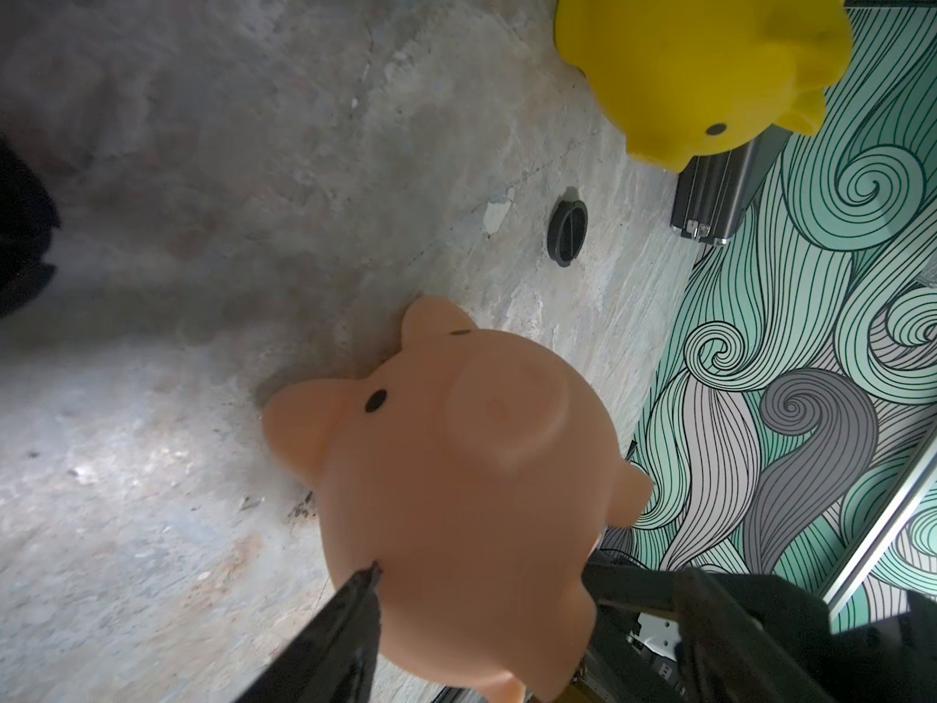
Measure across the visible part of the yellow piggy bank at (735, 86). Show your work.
Physical size ~ 9.2 cm
Opposite edges: (591, 86), (830, 86)
Apparent size = 830 - 591 = 239 px
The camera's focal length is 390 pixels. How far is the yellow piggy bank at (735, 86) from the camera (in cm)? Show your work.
Depth = focal length * physical size / apparent size = 390 * 9.2 / 239 = 15.0 cm
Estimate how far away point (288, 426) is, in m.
0.121
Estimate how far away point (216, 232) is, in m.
0.100
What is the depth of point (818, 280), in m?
0.621
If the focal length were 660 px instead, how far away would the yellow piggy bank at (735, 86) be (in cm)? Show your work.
Depth = focal length * physical size / apparent size = 660 * 9.2 / 239 = 25.4 cm
